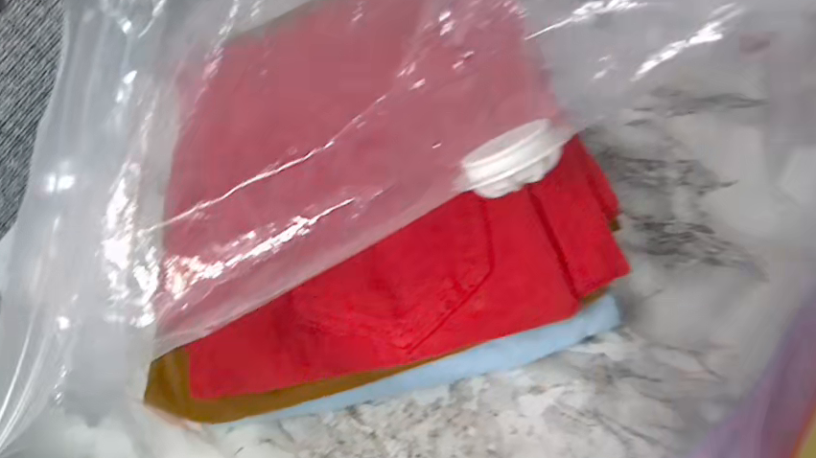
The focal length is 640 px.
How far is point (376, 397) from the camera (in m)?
0.381
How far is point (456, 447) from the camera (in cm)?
35.9
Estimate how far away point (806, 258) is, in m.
0.338
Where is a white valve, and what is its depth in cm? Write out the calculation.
Location: (511, 163)
Edge pixels: (463, 182), (572, 135)
Size in pixels = √((572 - 463)² + (182 - 135)²) = 119 px
Physical size ≈ 4.4 cm
Distance from the camera = focal length × physical size / size in pixels = 640 × 4.4 / 119 = 23.7 cm
